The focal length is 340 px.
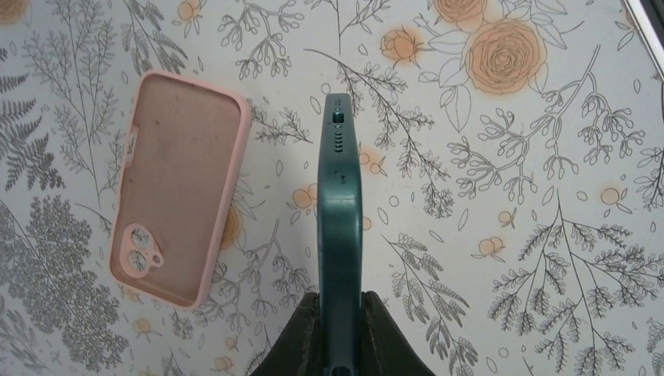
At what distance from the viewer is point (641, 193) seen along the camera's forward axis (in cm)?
18.2

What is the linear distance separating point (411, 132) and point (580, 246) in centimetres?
11.6

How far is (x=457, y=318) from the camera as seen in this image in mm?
210

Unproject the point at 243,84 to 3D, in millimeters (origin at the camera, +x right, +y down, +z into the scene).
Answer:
(-57, -64, 212)

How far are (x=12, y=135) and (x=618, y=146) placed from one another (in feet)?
1.303

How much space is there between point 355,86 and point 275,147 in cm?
6.2

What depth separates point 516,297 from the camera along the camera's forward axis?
202mm

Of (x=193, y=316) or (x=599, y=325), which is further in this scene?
(x=193, y=316)

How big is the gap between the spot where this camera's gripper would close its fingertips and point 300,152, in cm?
13.1

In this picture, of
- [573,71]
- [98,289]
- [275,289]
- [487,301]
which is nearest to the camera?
[573,71]

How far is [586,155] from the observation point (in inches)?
7.23

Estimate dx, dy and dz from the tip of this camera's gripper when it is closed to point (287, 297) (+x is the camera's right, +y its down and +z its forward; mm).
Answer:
(-33, 40, 134)

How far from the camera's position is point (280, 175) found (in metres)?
0.217

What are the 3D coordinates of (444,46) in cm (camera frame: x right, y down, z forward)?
(6.2, -7.8, 18.8)

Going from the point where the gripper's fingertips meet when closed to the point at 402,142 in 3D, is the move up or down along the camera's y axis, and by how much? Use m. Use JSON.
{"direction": "up", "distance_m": 0.060}

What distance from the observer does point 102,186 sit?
0.794 ft

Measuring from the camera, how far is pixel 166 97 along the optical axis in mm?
219

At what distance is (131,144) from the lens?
0.227 metres

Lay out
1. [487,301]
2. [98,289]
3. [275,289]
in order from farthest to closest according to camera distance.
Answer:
[98,289], [275,289], [487,301]

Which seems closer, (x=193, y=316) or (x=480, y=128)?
(x=480, y=128)

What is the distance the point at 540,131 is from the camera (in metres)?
0.186

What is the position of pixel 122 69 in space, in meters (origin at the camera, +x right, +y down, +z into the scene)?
(-0.141, -0.079, 0.225)

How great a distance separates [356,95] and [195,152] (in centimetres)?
11.1

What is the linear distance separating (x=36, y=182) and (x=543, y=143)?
13.65 inches

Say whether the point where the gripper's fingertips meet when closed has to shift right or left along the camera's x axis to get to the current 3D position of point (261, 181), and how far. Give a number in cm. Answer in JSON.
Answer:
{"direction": "left", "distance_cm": 4.8}

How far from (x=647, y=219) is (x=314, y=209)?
0.187 meters

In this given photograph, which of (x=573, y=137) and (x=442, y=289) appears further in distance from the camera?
(x=442, y=289)
